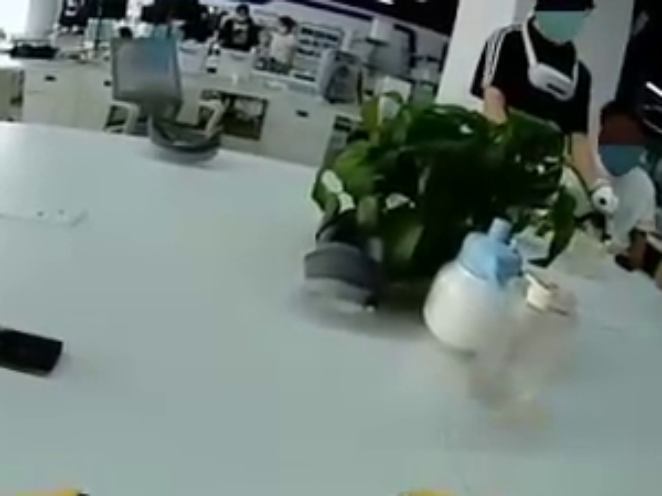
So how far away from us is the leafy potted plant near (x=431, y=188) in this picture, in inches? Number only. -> 21.2
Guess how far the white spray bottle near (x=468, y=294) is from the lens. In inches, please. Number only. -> 20.1
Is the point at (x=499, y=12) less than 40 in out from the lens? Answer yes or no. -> no
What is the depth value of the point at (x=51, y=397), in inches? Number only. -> 12.0
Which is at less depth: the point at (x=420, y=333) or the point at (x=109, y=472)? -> point at (x=109, y=472)
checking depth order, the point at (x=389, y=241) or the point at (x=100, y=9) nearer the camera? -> point at (x=389, y=241)
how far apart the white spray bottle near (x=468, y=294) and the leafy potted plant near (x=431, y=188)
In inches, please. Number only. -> 5.1
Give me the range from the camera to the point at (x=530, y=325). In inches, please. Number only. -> 16.1
